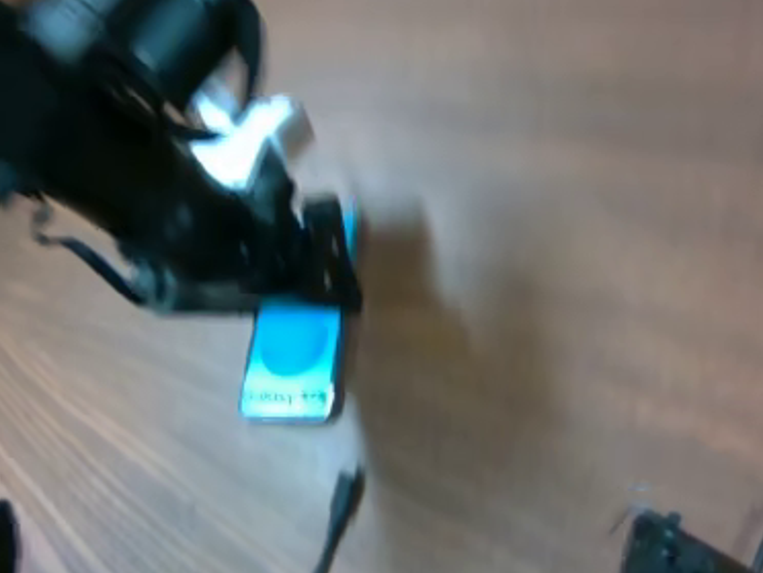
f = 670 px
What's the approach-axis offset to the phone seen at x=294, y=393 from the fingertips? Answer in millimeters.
268
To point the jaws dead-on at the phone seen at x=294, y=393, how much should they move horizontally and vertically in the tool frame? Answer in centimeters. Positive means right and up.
(-1.8, -14.5)
